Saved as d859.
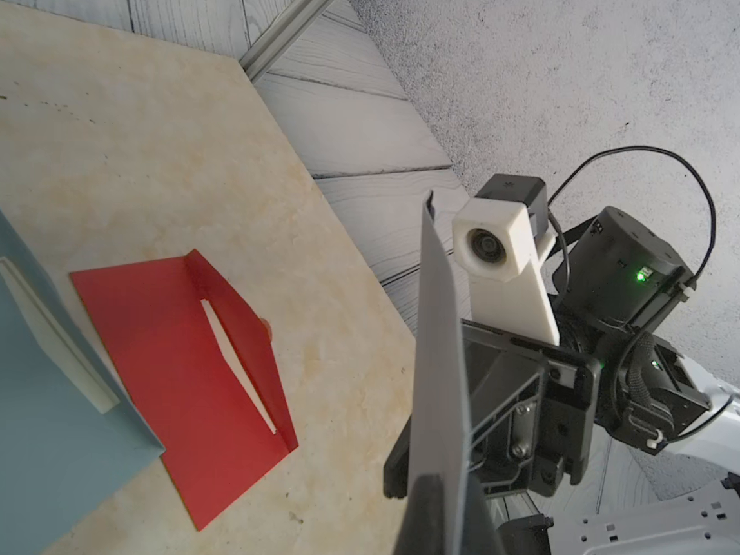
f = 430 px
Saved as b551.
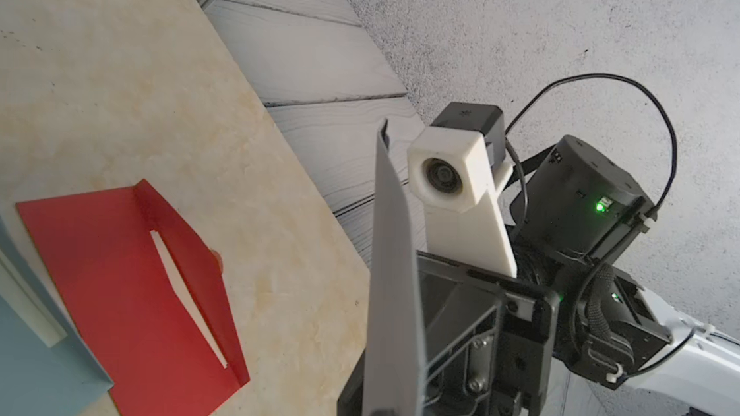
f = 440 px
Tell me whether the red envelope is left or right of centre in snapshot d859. left
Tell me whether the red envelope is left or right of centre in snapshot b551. left
